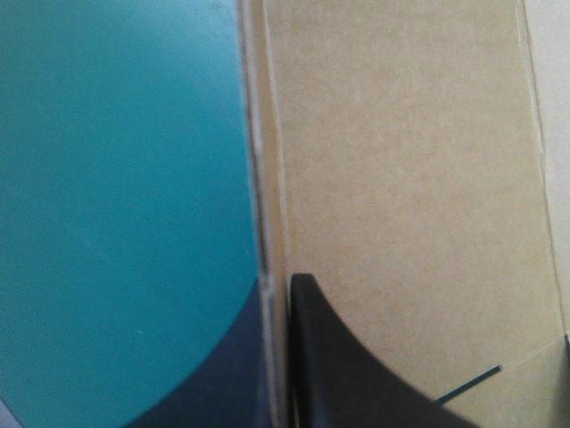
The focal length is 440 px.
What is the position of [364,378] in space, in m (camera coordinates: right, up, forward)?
(0.013, -0.030, 0.070)

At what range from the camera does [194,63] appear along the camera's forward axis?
0.949 ft

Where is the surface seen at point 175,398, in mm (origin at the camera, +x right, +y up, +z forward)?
(-16, -31, 66)

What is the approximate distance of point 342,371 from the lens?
0.238ft

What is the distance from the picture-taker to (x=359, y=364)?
0.075m

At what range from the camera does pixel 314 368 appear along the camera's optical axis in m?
0.075

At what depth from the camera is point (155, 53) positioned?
298 mm

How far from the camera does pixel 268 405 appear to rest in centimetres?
6.3

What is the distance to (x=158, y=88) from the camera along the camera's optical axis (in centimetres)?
29.8

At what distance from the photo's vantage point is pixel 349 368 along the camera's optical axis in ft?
0.241

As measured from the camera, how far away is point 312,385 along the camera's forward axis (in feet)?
0.231

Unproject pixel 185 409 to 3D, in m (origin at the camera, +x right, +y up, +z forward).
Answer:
(-0.013, -0.030, 0.062)
